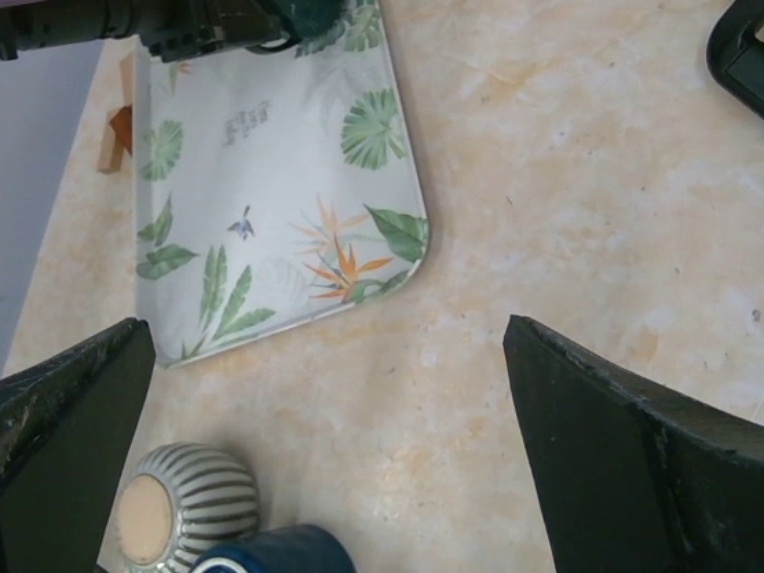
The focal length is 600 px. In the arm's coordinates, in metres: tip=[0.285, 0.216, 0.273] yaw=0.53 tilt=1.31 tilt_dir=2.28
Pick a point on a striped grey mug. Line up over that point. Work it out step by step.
Striped grey mug: pixel (186, 504)
Where the gripper would land: (574, 420)
Error right in the image ≈ -0.246 m
Error up in the image ≈ -0.047 m
Image right, in the arm's axes = (cos(yaw), sin(yaw)) = (cos(0.53), sin(0.53)) = (0.863, 0.506)
Image up, in the arm's axes = (-sin(yaw), cos(yaw)) = (-0.506, 0.863)
Move = error right × image right + error up × image up = -0.246 × (0.863, 0.506) + (-0.047) × (-0.506, 0.863) = (-0.189, -0.165) m
Target = tip + move = (0.285, 0.216) + (-0.189, -0.165) = (0.096, 0.051) m
Length of the move = √((-0.189)² + (-0.165)²) = 0.251 m
Lined up already (within 0.02 m)? 0.251 ≥ 0.02, so no
